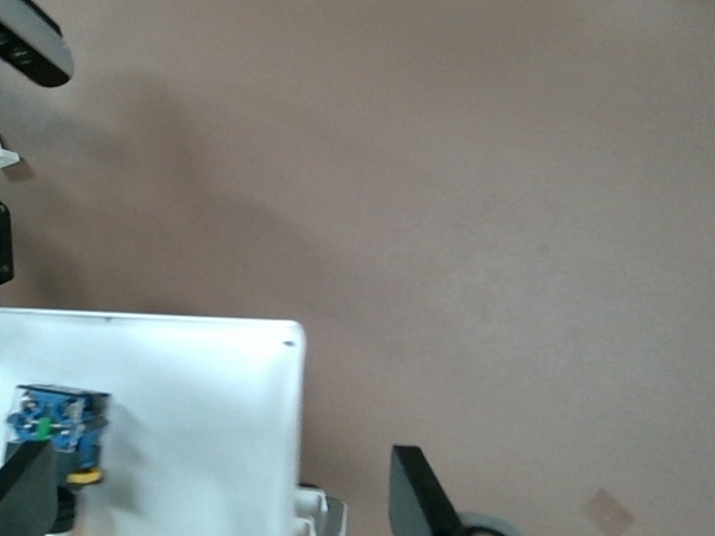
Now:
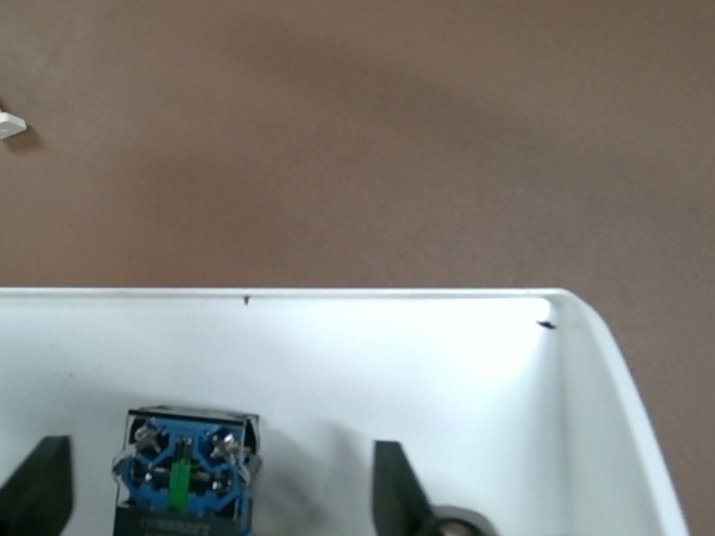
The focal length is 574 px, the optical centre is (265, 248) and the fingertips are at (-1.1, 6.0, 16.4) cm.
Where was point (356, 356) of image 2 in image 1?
[173, 357]
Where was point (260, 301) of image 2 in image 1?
[117, 321]
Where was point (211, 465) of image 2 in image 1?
[61, 419]
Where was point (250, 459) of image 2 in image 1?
[92, 419]
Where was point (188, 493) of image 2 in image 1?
[47, 436]
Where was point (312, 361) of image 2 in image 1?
[146, 359]
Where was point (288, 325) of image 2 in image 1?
[133, 337]
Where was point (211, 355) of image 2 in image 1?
[85, 352]
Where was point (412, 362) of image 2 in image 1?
[208, 362]
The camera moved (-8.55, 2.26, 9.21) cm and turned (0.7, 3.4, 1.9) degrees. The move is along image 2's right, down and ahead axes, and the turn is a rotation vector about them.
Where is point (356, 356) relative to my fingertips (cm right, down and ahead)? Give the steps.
Same point in image 1: (173, 357)
Lens distortion: small
Corrected for the turn = (173, 357) rotated by (-0.7, -3.4, -1.9) degrees = (141, 369)
Parallax in x = 141 − 356 = -215 px
Pixels from centre = 141 − 265 = -124 px
Depth = (focal length × move right − pixels from centre × move ahead) / parallax = (574 × (-8.55) − (-124) × 9.21) / (-215) = (-4907.7 − (-1142.04)) / (-215) = -3765.66 / (-215) = 17.5 cm
Right of the camera = (x − centre x) × depth / focal length = (356 − 265) × 17.5 / 574 = 2.8 cm
Down from the camera = (y − centre y) × depth / focal length = (356 − 248) × 17.5 / 574 = 3.3 cm
From the fingertips = (right, down, depth) − fingertips = (2.8, 3.3, 17.5) − (-1.1, 6.0, 16.4) = (3.9, -2.7, 1.1) cm
Between the fingers? no
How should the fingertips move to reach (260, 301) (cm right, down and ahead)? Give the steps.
Same point in image 1: (117, 321)
Lens distortion: small
Corrected for the turn = (117, 321) rotated by (-0.7, -3.4, -1.9) degrees = (82, 335)
Parallax in x = 82 − 260 = -178 px
Pixels from centre = 82 − 265 = -183 px
Depth = (focal length × move right − pixels from centre × move ahead) / parallax = (574 × (-8.55) − (-183) × 9.21) / (-178) = (-4907.7 − (-1685.43)) / (-178) = -3222.27 / (-178) = 18.1 cm
Right of the camera = (x − centre x) × depth / focal length = (260 − 265) × 18.1 / 574 = -0.2 cm
Down from the camera = (y − centre y) × depth / focal length = (301 − 248) × 18.1 / 574 = 1.7 cm
From the fingertips = (right, down, depth) − fingertips = (-0.2, 1.7, 18.1) − (-1.1, 6.0, 16.4) = (0.9, -4.3, 1.7) cm
Between the fingers? no
